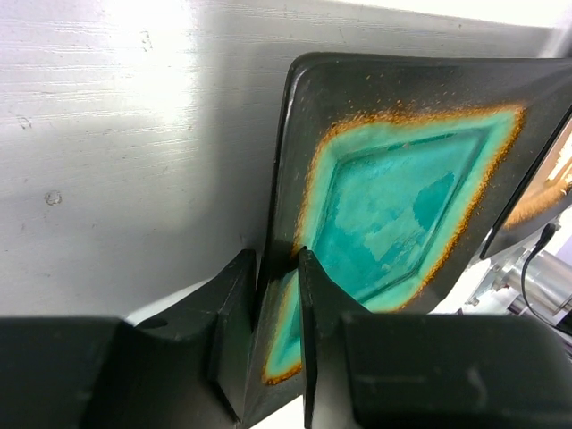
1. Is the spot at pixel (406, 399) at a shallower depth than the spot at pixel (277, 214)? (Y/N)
Y
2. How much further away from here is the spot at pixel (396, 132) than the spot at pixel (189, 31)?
0.046 m
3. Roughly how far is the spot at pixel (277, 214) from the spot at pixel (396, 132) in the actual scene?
0.059 m
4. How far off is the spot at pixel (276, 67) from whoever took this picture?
0.109 m
